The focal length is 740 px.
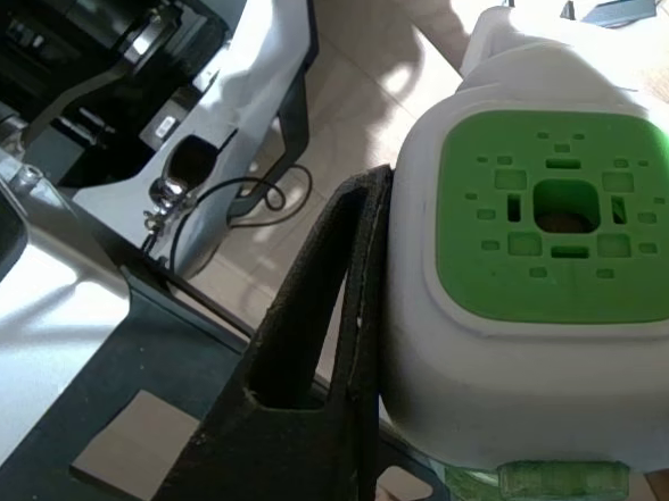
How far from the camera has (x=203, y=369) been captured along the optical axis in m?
0.391

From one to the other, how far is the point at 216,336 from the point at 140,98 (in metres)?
0.703

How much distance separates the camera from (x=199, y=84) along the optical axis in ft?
3.249

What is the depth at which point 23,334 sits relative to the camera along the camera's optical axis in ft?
1.223

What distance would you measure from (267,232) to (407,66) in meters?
0.344

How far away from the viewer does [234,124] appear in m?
0.921

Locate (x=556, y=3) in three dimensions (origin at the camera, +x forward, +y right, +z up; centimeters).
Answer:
(36.8, 11.7, 13.1)

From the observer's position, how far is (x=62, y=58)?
2.962 ft

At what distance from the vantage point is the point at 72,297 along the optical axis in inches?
14.48

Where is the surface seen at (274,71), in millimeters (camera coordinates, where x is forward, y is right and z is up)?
(899, -66, 215)

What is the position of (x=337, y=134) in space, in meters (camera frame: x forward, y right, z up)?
(1.141, 0.010, 0.179)

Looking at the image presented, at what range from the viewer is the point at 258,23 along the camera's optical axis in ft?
2.906

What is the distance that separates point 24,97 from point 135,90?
16.1cm

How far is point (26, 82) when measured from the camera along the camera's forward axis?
0.875m

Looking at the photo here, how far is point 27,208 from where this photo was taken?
1.211 feet

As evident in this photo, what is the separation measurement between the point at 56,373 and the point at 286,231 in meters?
0.833
